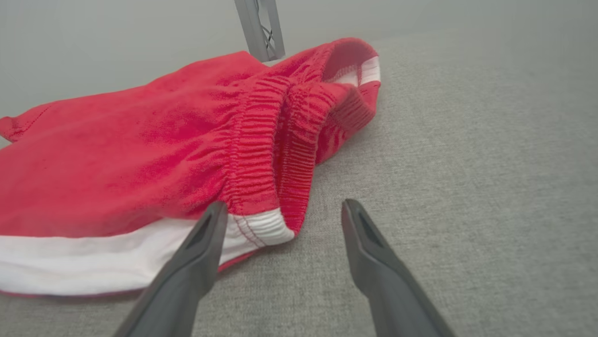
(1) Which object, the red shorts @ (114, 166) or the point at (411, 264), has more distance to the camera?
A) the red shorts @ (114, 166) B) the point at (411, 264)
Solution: A
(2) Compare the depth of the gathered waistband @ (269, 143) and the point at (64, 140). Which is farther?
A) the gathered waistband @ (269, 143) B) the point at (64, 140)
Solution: B
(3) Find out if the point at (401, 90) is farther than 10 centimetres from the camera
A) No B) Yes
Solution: B
